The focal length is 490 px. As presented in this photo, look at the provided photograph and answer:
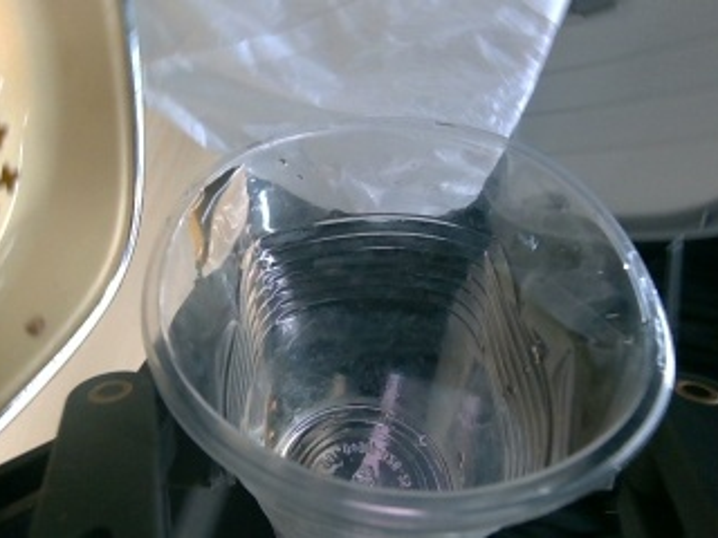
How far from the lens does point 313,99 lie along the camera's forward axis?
0.207m

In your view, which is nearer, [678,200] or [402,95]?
[402,95]

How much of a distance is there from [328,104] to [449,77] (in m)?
0.051

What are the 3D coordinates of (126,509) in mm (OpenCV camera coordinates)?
(-24, 25, 49)

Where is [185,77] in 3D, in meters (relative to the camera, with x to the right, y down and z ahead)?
(-0.079, -0.087, 0.216)

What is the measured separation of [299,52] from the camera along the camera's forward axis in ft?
0.650

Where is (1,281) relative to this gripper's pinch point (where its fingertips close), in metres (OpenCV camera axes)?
(-0.098, -0.003, 0.013)

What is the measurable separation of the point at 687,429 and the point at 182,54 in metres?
0.213

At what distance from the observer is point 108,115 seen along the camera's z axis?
12.8 cm

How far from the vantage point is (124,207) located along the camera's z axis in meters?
0.138

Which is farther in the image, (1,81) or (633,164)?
(633,164)

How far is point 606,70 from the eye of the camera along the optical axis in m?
0.333

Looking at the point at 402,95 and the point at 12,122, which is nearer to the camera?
the point at 12,122

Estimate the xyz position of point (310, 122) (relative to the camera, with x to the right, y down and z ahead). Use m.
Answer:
(-0.022, -0.067, 0.220)

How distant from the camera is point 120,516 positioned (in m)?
0.049

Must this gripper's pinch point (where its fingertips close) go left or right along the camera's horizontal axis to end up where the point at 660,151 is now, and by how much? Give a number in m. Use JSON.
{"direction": "right", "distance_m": 0.181}

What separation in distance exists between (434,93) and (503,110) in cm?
2.9

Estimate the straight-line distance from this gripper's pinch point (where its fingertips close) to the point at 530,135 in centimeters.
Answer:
28.6

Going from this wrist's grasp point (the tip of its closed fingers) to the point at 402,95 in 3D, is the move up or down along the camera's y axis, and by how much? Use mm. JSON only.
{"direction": "up", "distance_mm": 77}

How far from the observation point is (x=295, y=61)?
20.0 cm

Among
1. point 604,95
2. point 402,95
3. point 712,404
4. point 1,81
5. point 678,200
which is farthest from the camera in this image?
point 604,95

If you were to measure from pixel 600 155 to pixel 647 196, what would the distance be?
3.9 centimetres

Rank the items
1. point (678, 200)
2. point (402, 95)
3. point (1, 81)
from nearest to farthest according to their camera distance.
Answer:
point (1, 81) < point (402, 95) < point (678, 200)

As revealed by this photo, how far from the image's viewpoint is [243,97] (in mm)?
217

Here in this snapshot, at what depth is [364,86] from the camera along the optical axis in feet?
0.662

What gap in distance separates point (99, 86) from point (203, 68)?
0.091m

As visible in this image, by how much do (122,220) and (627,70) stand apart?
32.8cm
